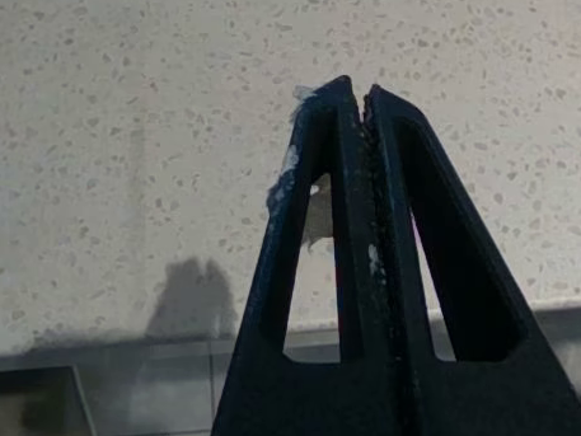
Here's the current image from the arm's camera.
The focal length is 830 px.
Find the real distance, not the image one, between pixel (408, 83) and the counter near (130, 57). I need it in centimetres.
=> About 11.2 centimetres
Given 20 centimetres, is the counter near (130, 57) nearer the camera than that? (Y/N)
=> N
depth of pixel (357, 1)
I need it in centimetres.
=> About 33.1 centimetres
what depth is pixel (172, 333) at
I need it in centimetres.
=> About 29.5 centimetres
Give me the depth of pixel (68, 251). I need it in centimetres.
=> About 30.4 centimetres
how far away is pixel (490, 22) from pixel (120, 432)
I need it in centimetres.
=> About 93.7 centimetres
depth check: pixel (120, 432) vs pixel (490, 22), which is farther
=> Pixel (120, 432)
